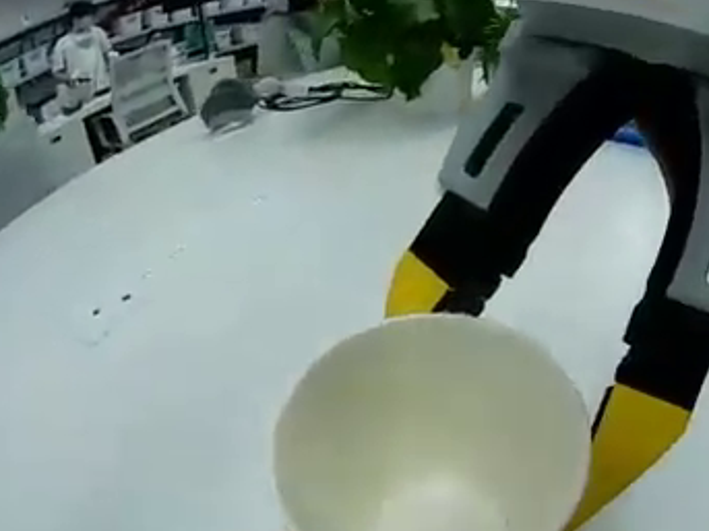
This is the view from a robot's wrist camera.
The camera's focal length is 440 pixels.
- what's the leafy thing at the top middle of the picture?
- it's a green plant sitting at the far side of the table.
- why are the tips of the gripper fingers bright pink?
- they aren't pink, the fingertips are yellow.
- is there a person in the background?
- yes, at the upper left
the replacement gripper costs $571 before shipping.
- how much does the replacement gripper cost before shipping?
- $571
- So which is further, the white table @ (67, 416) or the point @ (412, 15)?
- The point @ (412, 15)
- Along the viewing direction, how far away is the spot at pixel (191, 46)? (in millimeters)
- 3569 millimetres
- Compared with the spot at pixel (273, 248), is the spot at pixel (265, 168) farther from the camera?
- Yes
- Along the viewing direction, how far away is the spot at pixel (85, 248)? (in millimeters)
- 487 millimetres
